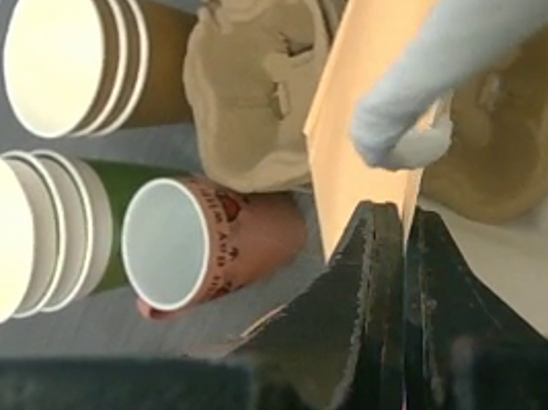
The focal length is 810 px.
What's farther from the viewpoint: the spot at (286,97) or the spot at (544,197)? Tell me briefly.
Farther: the spot at (286,97)
I need to know: is the spot at (173,121) nearer the camera than the spot at (530,222) is?
no
Depth estimate for the spot at (35,1), please. Round it. Tell me briefly.
Approximately 18 inches.
